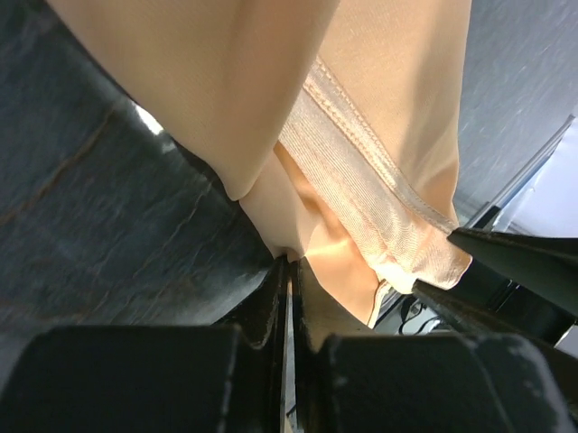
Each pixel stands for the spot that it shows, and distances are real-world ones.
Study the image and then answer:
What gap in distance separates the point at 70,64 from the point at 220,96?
0.105ft

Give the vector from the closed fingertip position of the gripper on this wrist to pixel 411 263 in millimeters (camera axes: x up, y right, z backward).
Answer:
(-6, 65, -43)

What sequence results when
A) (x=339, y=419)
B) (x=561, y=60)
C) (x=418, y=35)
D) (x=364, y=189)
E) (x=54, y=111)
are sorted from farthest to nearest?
(x=561, y=60) > (x=364, y=189) > (x=418, y=35) > (x=54, y=111) > (x=339, y=419)

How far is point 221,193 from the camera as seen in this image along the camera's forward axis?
0.10m

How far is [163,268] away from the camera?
0.11 m

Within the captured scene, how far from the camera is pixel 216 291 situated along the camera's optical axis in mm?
132

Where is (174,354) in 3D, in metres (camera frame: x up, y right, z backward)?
(-0.013, -0.011, -0.032)

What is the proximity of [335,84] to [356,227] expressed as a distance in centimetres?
6.7

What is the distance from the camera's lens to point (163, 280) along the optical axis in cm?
10.8

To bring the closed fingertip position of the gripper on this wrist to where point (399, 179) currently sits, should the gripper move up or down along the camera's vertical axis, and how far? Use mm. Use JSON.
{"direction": "up", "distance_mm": 36}

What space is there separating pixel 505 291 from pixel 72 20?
0.47 m

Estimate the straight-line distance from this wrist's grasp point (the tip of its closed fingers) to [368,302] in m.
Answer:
0.09

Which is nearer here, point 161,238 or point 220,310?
point 161,238

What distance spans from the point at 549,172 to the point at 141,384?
75.8 centimetres

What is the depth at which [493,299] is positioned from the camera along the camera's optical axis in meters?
0.42

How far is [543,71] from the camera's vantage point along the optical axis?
0.27 meters

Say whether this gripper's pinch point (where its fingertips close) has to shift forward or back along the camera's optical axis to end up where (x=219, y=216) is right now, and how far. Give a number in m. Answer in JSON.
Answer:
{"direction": "back", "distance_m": 0.039}

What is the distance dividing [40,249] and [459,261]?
20.4cm

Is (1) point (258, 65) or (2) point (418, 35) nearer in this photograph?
(1) point (258, 65)

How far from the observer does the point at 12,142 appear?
0.200 ft

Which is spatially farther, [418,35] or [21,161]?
[418,35]

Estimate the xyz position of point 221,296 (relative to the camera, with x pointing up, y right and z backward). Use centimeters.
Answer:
(-3.0, -2.8, -13.7)

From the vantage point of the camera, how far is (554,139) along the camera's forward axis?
0.52m

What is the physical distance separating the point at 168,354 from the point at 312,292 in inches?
2.82

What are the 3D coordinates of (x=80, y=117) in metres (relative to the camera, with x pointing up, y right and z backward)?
(0.019, -0.040, -0.066)

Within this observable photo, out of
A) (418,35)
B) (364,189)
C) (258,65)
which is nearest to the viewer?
(258,65)

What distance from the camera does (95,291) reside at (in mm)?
93
